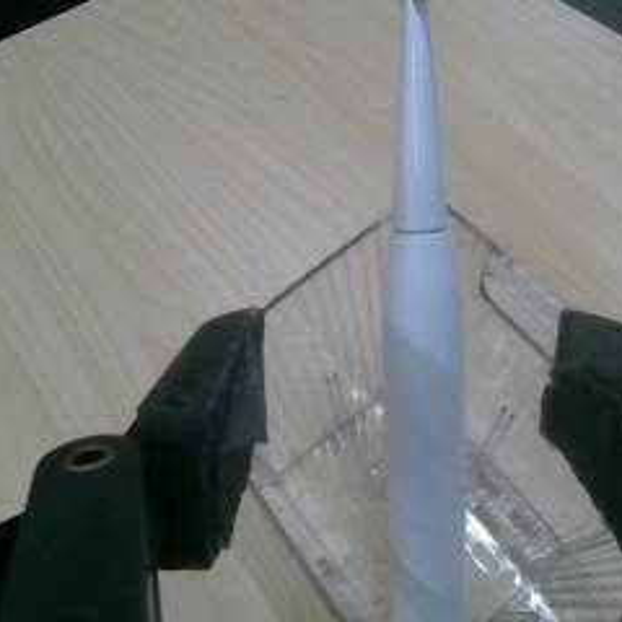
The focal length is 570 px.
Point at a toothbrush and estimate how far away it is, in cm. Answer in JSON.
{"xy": [423, 322], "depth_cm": 15.5}
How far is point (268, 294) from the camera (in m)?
0.29
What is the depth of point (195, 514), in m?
0.07
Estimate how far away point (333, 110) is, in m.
0.35
